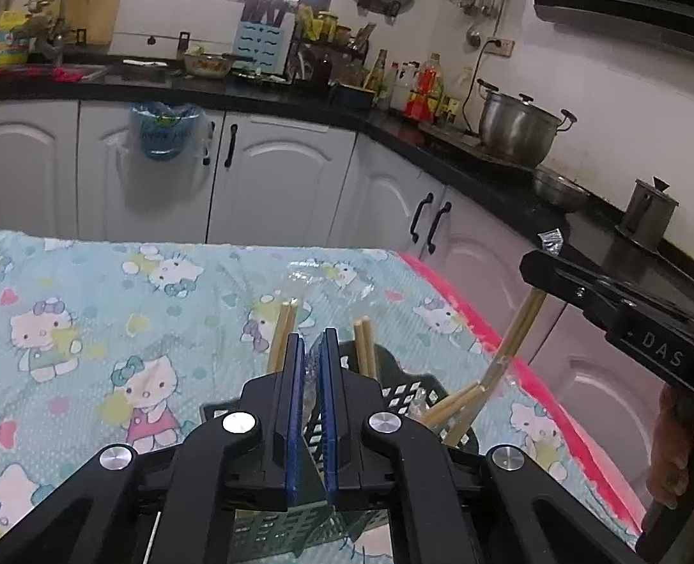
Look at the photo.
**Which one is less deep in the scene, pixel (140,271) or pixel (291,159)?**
pixel (140,271)

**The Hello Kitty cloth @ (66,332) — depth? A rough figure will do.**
35 centimetres

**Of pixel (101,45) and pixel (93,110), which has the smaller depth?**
pixel (93,110)

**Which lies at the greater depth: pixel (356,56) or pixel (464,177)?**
pixel (356,56)

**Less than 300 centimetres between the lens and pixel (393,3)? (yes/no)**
yes

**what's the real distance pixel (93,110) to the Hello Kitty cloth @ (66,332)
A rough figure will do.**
76 centimetres

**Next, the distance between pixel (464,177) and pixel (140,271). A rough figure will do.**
62 centimetres

